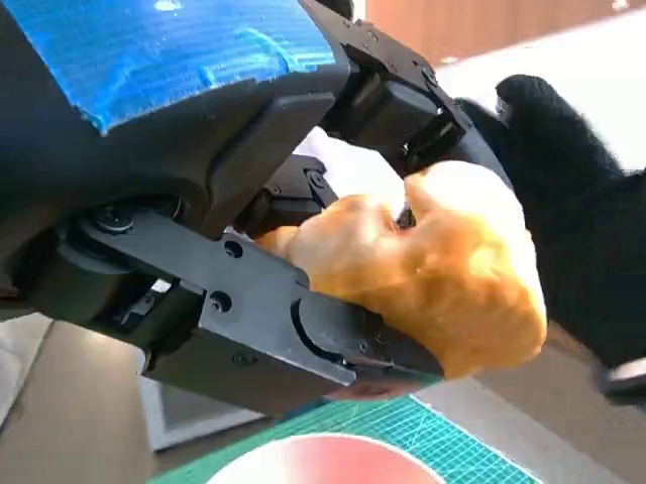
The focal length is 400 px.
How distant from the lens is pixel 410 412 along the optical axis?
506mm

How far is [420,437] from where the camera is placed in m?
0.462

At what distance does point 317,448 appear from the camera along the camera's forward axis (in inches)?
13.53

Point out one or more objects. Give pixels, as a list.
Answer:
- crust (455, 282)

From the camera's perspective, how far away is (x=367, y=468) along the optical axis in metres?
0.333
